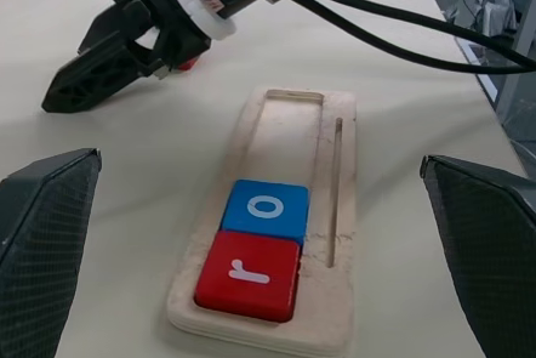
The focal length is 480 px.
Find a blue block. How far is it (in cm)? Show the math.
Pixel: (272, 209)
Edges: (228, 201), (307, 216)
Span in the image = √((307 − 228)² + (216 − 201)²) = 80 px
Physical span ≈ 3.1 cm
Distance from the camera = focal length × physical span ÷ span in the image = 480 × 3.1 ÷ 80 = 18.6 cm
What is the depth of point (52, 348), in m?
0.076
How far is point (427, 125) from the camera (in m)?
0.267
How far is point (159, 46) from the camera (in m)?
0.263
